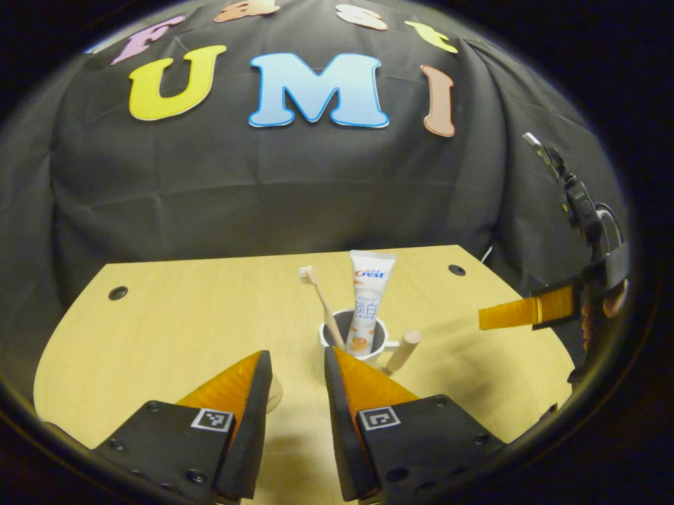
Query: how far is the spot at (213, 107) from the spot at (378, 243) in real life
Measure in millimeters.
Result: 784
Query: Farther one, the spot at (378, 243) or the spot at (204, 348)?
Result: spot at (378, 243)
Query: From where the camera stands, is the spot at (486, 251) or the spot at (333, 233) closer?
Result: spot at (333, 233)
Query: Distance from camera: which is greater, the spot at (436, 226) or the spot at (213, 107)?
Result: spot at (436, 226)
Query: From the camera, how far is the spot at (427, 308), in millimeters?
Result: 447
